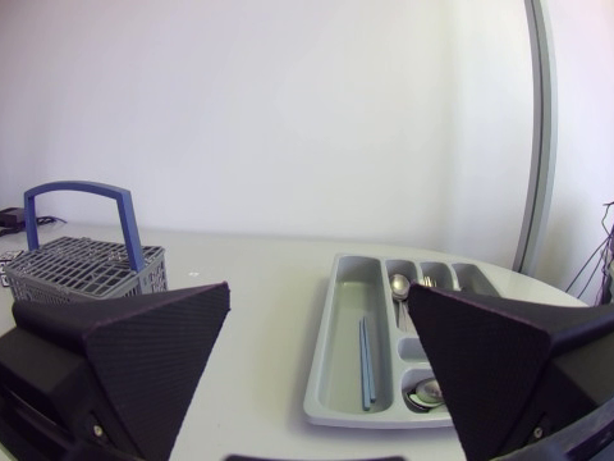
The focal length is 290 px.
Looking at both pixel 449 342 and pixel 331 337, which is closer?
pixel 449 342

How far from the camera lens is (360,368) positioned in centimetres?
32.1

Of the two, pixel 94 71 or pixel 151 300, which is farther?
pixel 94 71

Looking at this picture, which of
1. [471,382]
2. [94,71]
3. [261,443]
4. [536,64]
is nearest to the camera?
[471,382]

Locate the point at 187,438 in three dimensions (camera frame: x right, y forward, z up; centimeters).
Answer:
(-11.4, 20.5, -19.6)

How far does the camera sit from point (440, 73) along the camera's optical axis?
0.685 m

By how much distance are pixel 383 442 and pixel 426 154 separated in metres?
0.731

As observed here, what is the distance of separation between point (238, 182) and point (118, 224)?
46.1 centimetres

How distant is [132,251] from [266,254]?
0.428 m

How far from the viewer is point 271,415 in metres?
0.249

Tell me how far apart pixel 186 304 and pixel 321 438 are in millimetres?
228

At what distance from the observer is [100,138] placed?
29.88 inches

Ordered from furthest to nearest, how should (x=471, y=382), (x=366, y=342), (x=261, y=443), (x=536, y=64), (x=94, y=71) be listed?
(x=94, y=71)
(x=536, y=64)
(x=366, y=342)
(x=261, y=443)
(x=471, y=382)

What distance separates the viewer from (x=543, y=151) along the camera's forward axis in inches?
19.87

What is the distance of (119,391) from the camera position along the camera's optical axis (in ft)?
0.167

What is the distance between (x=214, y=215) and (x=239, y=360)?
1.834 feet

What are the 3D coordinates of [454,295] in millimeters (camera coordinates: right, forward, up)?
(47, 83, -21)

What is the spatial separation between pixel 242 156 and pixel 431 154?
1.748 feet

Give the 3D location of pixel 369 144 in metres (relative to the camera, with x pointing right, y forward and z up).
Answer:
(0.167, 0.752, 0.234)

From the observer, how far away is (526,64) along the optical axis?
2.114ft

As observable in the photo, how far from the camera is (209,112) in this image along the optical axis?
0.739 meters

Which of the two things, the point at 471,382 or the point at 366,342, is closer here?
the point at 471,382

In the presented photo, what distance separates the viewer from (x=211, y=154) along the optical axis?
77.1cm
